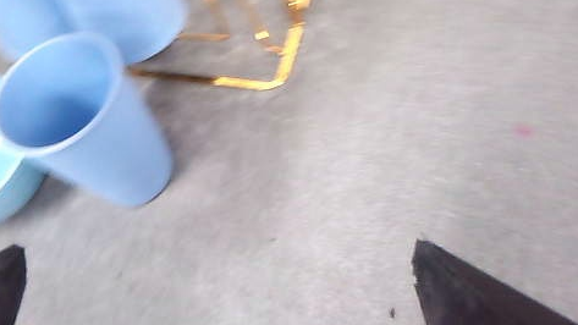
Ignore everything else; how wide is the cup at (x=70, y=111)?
0.074 m

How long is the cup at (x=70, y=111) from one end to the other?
0.113 m

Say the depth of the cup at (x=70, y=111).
0.369 m

